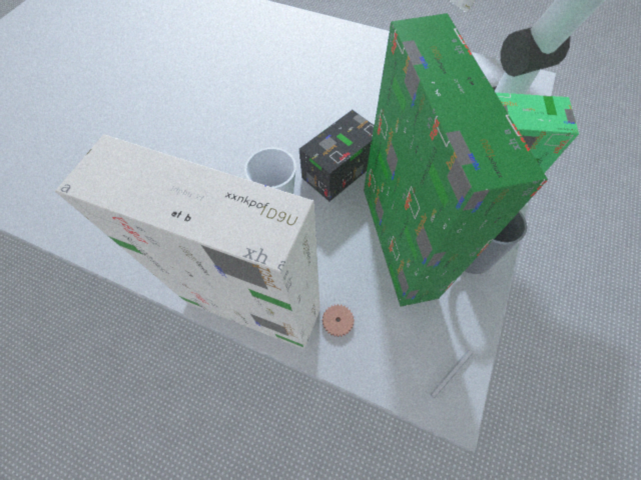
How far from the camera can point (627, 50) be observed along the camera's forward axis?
1.746m

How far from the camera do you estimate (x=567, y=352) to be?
1.119m

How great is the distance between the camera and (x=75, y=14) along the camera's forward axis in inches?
33.51

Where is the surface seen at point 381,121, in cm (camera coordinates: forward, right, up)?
(44.4, 7.5, 14.6)

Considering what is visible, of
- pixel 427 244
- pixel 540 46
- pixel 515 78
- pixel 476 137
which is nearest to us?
pixel 476 137

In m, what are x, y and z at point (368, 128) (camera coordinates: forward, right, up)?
(0.574, 0.076, 0.178)

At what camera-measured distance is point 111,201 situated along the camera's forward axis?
266mm

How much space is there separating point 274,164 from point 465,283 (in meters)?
0.345

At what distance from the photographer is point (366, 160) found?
1.961ft

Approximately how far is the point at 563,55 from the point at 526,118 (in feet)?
0.686

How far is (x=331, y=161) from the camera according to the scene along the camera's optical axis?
1.790 ft

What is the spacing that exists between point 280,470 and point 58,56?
115.1 centimetres

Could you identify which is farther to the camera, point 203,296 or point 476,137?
point 203,296

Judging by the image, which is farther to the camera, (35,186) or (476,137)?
(35,186)

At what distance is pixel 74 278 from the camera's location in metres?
1.254

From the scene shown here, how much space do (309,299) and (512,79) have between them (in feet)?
1.668

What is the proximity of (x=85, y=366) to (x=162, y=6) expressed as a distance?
1050 millimetres

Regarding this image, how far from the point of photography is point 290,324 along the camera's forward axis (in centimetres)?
37.8

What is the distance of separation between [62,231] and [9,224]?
0.308ft

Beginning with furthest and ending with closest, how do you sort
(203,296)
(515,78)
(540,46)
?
(515,78) > (540,46) > (203,296)

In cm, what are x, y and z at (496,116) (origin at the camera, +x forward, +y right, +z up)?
(29.4, 14.4, 10.1)

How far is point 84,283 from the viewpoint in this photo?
1245 mm

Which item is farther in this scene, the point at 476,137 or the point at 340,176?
the point at 340,176
